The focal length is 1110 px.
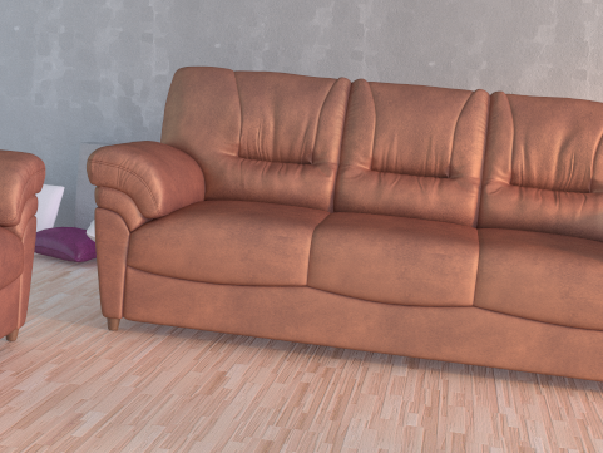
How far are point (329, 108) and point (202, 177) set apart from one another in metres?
0.58

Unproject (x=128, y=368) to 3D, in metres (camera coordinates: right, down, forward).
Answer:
(-0.54, 0.44, 3.46)

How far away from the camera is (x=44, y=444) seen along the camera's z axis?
2.70m

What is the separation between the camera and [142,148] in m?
3.99

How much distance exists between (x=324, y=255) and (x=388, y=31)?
6.38ft

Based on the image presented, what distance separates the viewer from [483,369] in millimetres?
3904

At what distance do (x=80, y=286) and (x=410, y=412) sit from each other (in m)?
1.86

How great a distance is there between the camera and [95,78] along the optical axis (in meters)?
5.59

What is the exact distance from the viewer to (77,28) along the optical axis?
558 centimetres

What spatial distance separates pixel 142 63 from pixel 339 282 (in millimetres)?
2258

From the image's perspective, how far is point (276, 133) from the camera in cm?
446

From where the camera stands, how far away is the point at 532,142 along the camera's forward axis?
4.32 meters

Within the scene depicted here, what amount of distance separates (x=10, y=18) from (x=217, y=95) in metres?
1.68

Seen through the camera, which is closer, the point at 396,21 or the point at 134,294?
the point at 134,294

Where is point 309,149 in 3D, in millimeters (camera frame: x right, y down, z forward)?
(29, -304, 4434)

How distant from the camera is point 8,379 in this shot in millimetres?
3214

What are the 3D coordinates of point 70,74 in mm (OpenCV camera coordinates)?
(-1172, -770, 5608)

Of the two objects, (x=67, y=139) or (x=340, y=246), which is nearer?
(x=340, y=246)

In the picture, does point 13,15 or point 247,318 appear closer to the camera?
point 247,318

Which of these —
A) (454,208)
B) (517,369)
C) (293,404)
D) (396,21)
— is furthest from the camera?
(396,21)

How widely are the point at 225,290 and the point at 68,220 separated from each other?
2.11 meters

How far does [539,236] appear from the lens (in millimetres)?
4062

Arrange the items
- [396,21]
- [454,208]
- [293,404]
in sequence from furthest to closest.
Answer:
[396,21] → [454,208] → [293,404]
